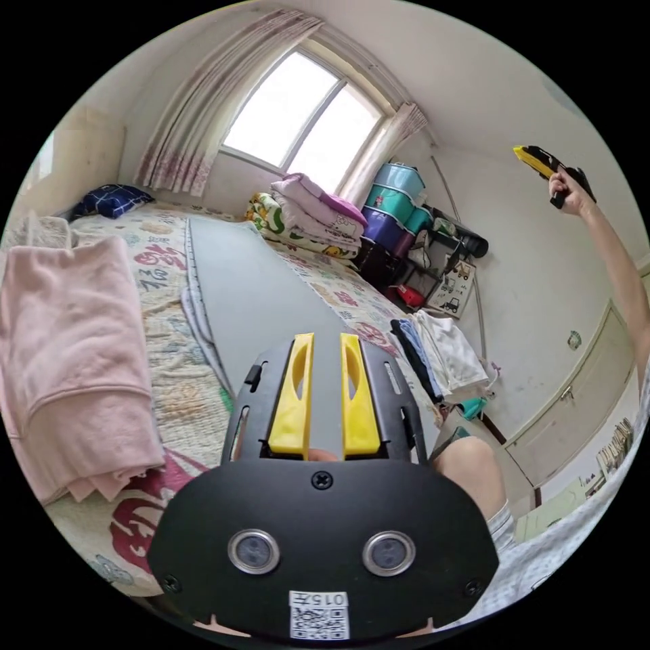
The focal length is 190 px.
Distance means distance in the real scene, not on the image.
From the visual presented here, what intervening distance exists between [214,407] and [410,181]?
294.8 centimetres

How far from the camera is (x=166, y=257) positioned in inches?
22.60

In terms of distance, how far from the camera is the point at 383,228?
2.209m

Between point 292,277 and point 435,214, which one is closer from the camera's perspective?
point 292,277

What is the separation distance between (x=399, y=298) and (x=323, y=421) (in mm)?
2555

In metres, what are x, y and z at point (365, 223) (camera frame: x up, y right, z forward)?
(1.141, 0.403, 1.812)

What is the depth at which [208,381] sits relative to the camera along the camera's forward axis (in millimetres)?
355

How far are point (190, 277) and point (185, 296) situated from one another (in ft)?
0.361

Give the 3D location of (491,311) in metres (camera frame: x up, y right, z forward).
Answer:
(0.299, 2.383, 2.144)

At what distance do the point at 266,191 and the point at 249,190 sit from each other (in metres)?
0.197

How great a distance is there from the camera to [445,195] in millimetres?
2403

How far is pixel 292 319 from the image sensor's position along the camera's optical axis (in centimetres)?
64.9

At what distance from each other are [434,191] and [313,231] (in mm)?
2730

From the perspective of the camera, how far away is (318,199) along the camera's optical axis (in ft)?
4.670

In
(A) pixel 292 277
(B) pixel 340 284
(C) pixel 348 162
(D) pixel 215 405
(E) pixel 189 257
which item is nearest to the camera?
(D) pixel 215 405

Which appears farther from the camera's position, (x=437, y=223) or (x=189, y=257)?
(x=437, y=223)

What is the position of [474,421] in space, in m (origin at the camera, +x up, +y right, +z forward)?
(-1.402, 2.304, 2.267)

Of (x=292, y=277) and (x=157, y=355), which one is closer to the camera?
(x=157, y=355)

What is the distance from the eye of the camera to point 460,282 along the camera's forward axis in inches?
92.09

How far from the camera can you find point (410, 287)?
2.748 meters

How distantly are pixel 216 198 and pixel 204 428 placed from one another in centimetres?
229.4

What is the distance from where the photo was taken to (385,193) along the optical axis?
83.58 inches

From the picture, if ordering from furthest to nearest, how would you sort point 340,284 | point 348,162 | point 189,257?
point 348,162 → point 340,284 → point 189,257
